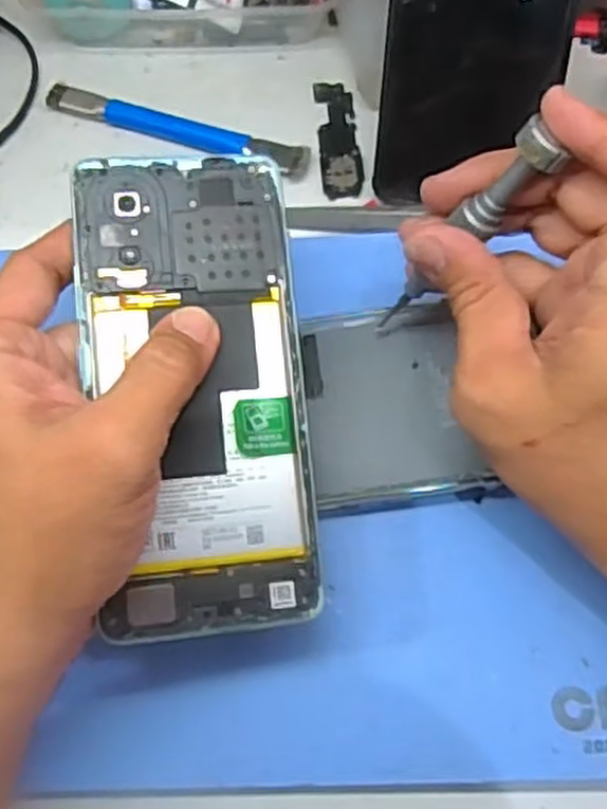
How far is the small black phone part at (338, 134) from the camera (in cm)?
40.6
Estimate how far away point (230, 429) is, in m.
0.280
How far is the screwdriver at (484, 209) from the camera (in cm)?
29.5
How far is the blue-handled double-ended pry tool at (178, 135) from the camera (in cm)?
40.9
